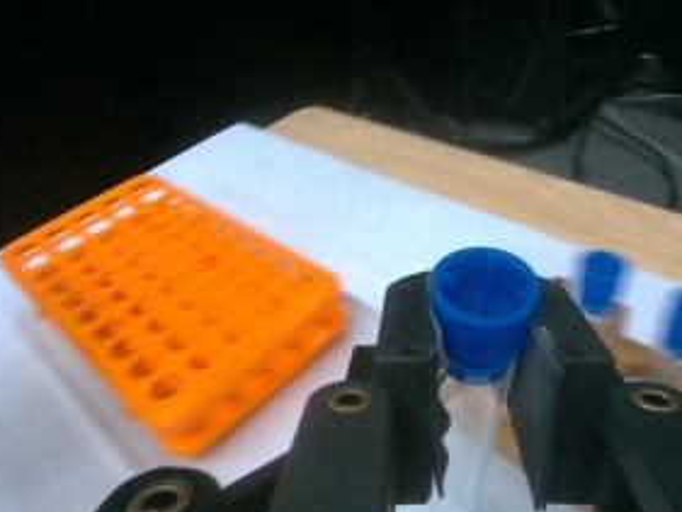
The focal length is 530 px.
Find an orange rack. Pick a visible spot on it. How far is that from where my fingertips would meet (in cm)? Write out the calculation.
Where the fingertips would meet: at (460, 321), depth ≈ 11.2 cm
Orange rack: at (171, 316), depth ≈ 30.2 cm
Forward = object depth - fingertip depth = 30.2 - 11.2 = 19.0 cm
Right of the fingertips ≈ -15.1 cm
Down from the fingertips ≈ 0.9 cm
Total distance = √(forward² + right² + down²) = √(19.0² + (-15.1)² + 0.9²) = 24.3 cm
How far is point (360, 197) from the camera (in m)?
0.451
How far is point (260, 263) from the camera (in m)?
0.326
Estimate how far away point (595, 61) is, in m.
1.704
